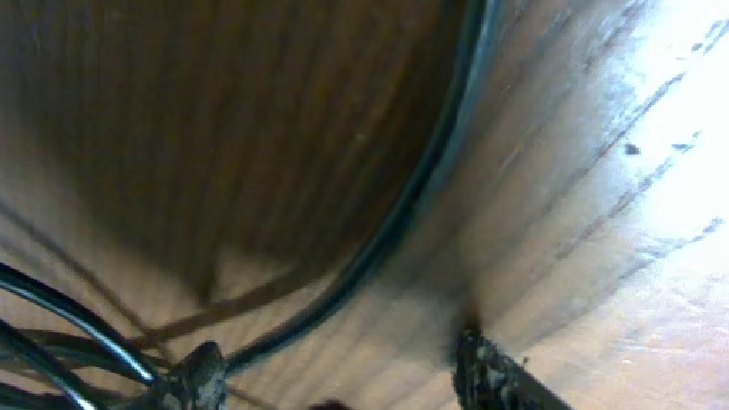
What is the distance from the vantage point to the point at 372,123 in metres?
0.071

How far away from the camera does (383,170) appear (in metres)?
0.076

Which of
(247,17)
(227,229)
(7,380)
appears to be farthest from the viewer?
(7,380)

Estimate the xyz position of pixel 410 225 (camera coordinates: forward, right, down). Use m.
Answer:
(0.080, 0.008, 0.004)

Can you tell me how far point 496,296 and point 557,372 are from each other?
0.078ft

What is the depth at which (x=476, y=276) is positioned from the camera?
85 millimetres

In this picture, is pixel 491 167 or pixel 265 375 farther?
pixel 265 375

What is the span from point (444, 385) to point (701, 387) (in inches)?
1.88

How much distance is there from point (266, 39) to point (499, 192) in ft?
0.139

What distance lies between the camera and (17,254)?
0.358ft

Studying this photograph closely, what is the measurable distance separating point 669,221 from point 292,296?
6.8cm

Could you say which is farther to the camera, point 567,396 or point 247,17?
point 567,396

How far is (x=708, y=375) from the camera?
0.087 m

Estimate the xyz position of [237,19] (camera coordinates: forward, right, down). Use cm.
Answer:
(6.6, -1.8, -2.7)

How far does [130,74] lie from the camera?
75mm

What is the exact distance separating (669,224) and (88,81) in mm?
96

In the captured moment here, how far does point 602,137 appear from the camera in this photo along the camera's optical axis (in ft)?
0.217

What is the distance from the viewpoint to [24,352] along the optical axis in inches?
4.67

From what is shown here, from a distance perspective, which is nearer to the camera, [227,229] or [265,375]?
[227,229]

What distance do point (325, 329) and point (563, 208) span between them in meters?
0.055

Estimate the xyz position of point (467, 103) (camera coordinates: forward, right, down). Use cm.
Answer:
(6.6, 1.4, -1.4)

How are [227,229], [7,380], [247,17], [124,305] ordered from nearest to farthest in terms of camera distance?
[247,17]
[227,229]
[124,305]
[7,380]

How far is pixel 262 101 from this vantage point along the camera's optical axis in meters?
0.073
